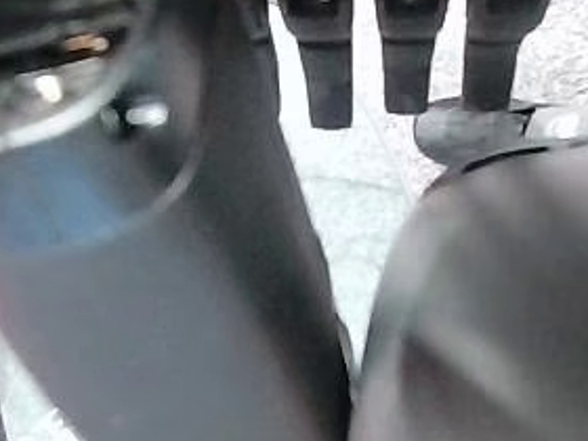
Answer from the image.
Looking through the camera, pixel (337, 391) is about 8.9 centimeters away.
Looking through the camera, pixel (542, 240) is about 9.2 centimeters away.
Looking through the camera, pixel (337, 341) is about 8.9 centimeters away.
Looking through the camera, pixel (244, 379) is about 7.5 centimeters away.
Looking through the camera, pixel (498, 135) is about 14.5 centimeters away.
